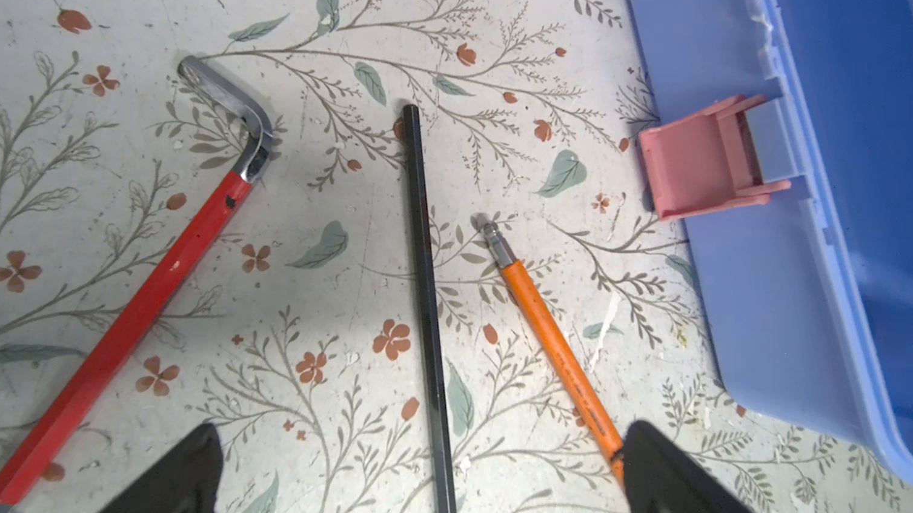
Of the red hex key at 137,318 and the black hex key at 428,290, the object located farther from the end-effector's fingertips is the red hex key.
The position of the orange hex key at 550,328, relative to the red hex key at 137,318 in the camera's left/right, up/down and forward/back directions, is 167 millimetres right, 14 millimetres down and 42 millimetres forward.
